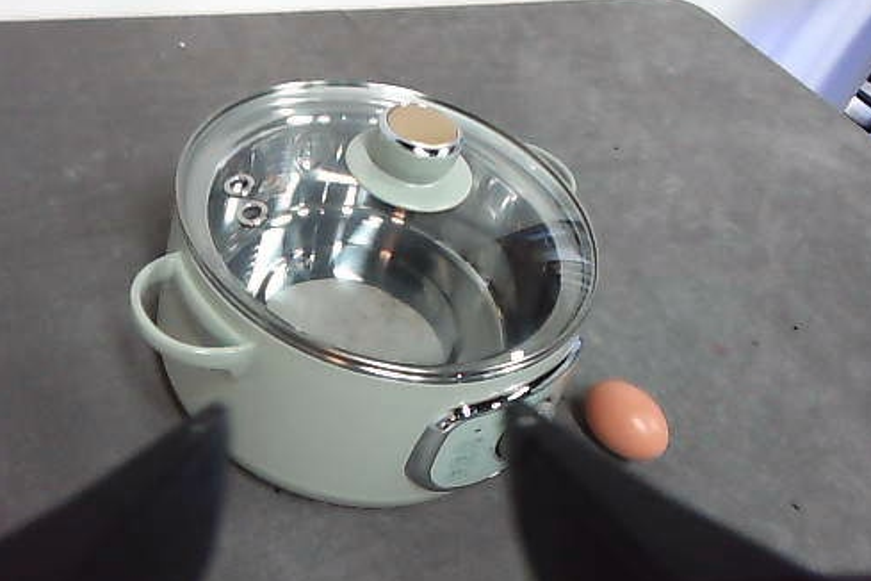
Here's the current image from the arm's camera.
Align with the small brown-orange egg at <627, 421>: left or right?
Right

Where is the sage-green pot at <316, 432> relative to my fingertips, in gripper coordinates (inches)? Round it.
Left 1 in, down 6 in and forward 9 in

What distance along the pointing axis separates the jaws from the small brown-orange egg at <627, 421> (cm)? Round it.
Approximately 33 cm

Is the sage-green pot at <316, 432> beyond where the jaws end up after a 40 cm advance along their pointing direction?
No

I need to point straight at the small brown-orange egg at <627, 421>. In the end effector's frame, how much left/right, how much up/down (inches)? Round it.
Right 7 in and down 8 in

